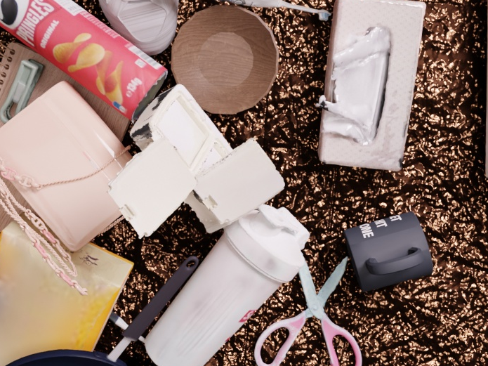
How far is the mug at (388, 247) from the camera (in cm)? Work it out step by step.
Endpoints: (351, 262), (426, 241)
Physical size ~ 8.4 cm
Apparent size = sqrt((426 - 351)**2 + (262 - 241)**2) = 78 px
Focal length ~ 640 px
Distance from the camera = focal length * physical size / apparent size = 640 * 8.4 / 78 = 68.9 cm
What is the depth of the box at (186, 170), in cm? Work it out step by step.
Endpoints: (137, 234), (256, 141)
Physical size ~ 14.7 cm
Apparent size = sqrt((256 - 137)**2 + (234 - 141)**2) = 151 px
Distance from the camera = focal length * physical size / apparent size = 640 * 14.7 / 151 = 62.3 cm
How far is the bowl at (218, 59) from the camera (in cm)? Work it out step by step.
Endpoints: (224, 4), (224, 114)
Physical size ~ 12.0 cm
Apparent size = 114 - 4 = 110 px
Distance from the camera = focal length * physical size / apparent size = 640 * 12.0 / 110 = 69.8 cm
